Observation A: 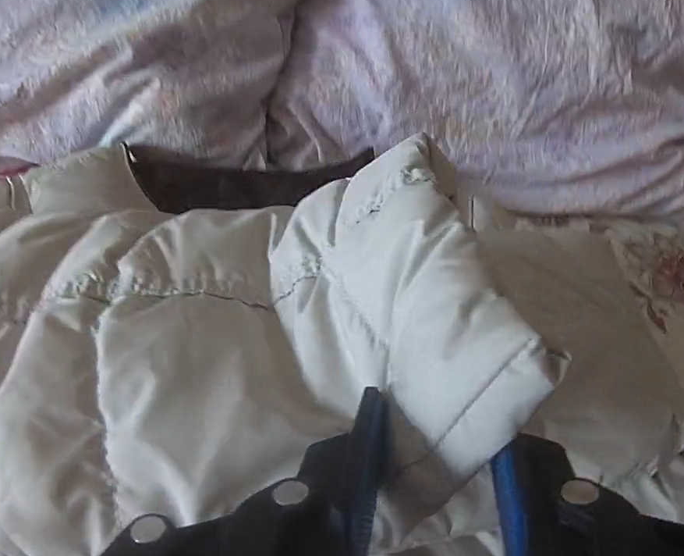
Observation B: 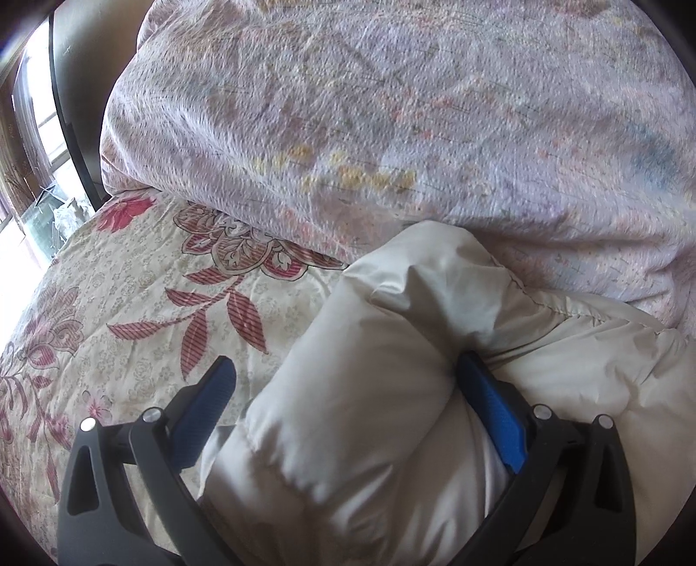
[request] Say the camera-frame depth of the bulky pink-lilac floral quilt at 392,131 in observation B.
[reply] 11.0 centimetres.
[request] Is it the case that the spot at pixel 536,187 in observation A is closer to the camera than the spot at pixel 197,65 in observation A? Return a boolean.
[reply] false
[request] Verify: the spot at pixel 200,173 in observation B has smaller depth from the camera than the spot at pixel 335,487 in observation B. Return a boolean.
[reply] false
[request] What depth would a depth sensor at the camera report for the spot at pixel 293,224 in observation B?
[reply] The spot at pixel 293,224 in observation B sits about 14.3 centimetres away.
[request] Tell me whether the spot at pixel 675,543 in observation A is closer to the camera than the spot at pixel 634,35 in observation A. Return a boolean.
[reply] true
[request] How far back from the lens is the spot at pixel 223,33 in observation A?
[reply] Roughly 33.4 centimetres.
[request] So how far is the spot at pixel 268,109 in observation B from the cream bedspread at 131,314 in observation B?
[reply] It's about 14.4 centimetres.
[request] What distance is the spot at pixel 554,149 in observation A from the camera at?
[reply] The camera is 37.8 centimetres from the spot at pixel 554,149 in observation A.
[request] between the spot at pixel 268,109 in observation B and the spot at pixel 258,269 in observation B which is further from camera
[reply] My answer is the spot at pixel 258,269 in observation B.
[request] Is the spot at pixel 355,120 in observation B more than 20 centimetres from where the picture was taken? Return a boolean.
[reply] false
